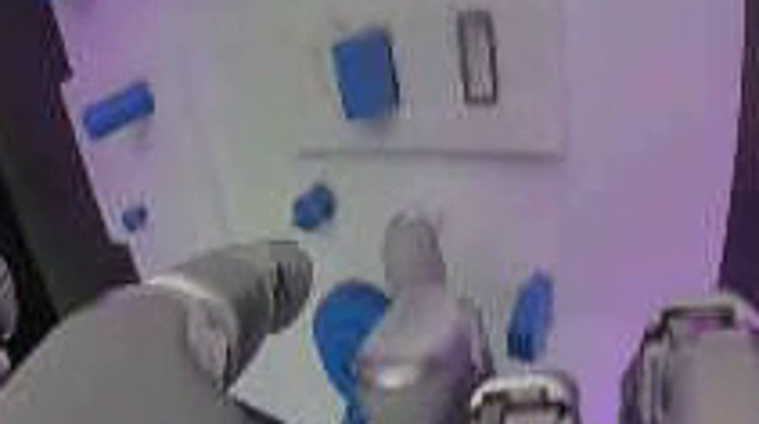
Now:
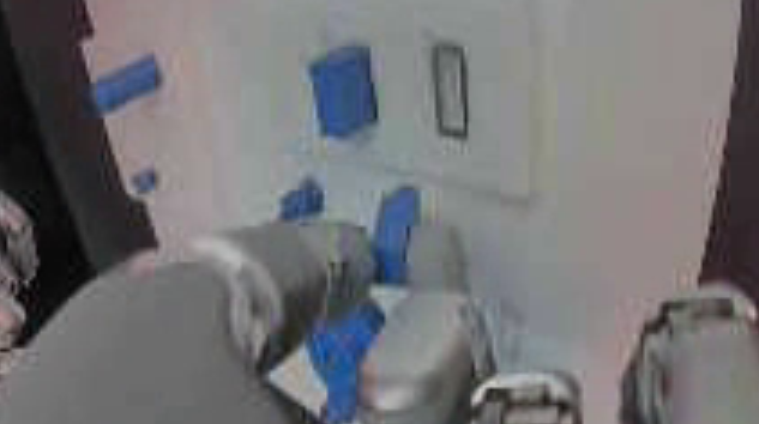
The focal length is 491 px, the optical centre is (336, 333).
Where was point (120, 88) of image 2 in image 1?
[109, 115]
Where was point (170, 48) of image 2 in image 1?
[164, 67]
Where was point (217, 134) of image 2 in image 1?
[218, 151]
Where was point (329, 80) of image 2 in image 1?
[347, 65]
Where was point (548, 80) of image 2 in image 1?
[571, 38]
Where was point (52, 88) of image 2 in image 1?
[27, 140]
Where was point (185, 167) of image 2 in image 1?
[180, 189]
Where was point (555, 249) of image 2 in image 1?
[585, 204]
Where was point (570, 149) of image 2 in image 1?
[595, 100]
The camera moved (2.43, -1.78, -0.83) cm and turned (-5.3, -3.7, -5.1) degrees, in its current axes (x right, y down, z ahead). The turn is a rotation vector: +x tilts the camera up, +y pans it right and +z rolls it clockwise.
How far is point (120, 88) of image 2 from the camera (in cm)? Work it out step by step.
Match in image 1: (109, 115)
Lens distortion: too large to triangulate
Depth by eye ≈ 22.8 cm
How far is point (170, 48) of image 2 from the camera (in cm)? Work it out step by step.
Match in image 1: (164, 67)
Lens distortion: too large to triangulate
Depth by eye ≈ 23.4 cm
